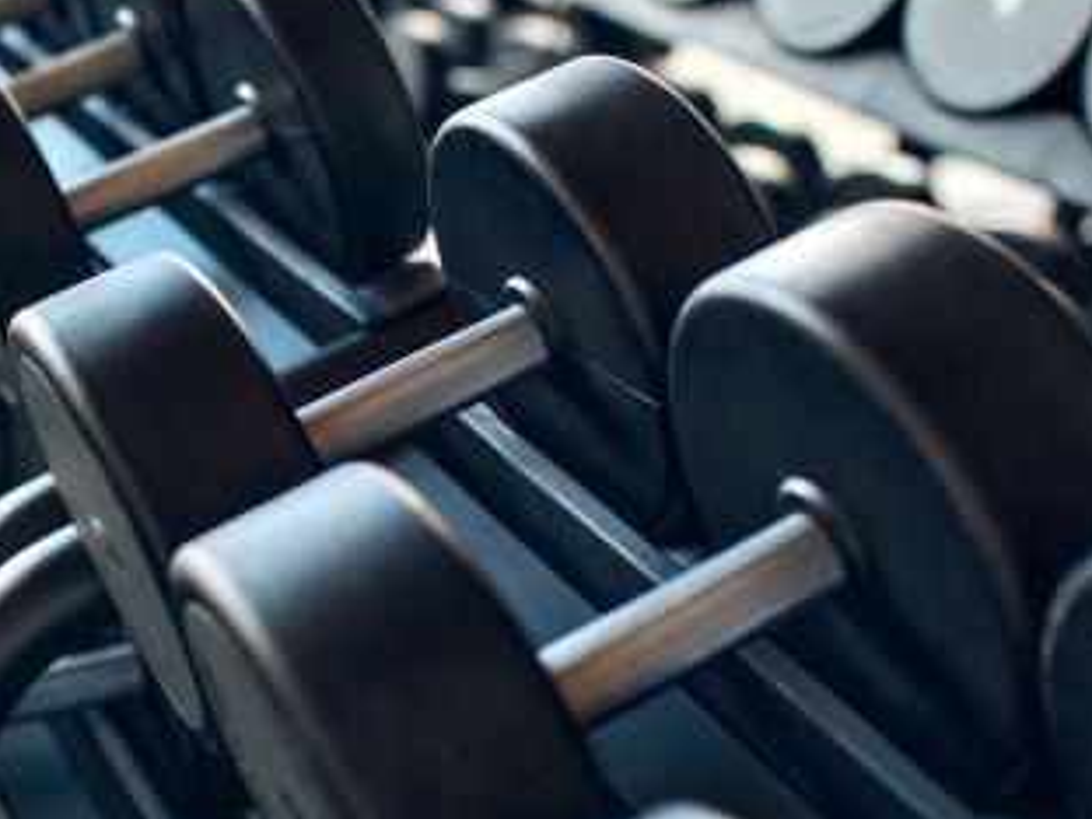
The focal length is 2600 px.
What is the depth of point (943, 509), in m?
0.787
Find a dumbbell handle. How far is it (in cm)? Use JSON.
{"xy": [694, 617], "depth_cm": 82.6}
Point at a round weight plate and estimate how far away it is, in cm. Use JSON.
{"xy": [915, 463], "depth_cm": 78.7}
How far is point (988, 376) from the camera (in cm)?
78.9
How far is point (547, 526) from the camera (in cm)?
98.3
